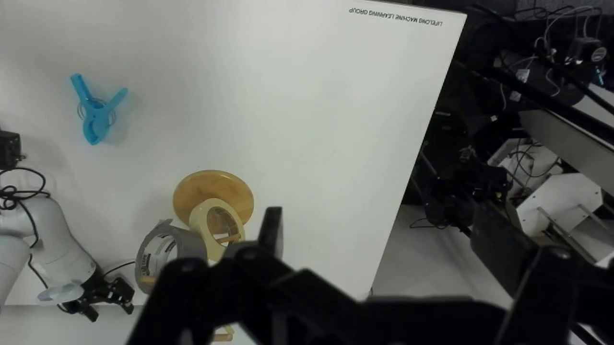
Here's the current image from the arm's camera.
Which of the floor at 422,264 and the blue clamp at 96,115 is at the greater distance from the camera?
floor
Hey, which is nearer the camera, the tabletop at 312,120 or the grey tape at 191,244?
grey tape
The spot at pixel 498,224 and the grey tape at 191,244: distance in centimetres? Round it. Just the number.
46
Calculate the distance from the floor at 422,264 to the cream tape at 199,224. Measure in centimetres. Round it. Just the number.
89
